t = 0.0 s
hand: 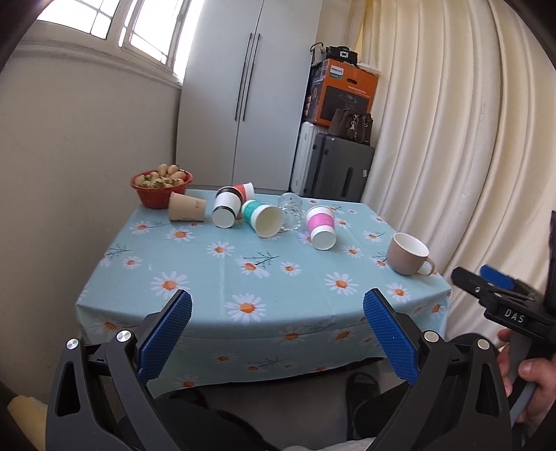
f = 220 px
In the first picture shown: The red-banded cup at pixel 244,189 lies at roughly 22 in from the camera.
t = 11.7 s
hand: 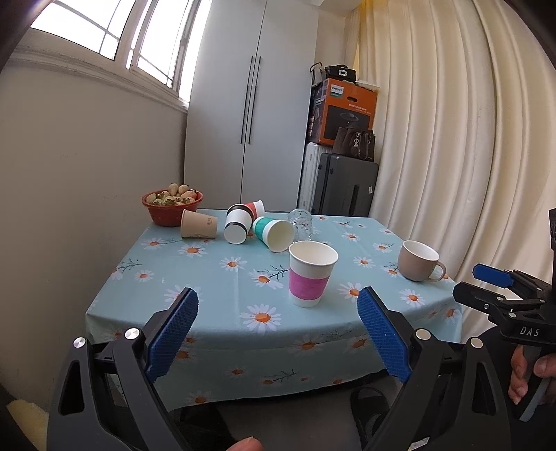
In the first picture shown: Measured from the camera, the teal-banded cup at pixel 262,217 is 18 in away.
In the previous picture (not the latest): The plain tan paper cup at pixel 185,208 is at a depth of 18 in.
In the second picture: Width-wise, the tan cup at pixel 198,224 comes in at 2 in.
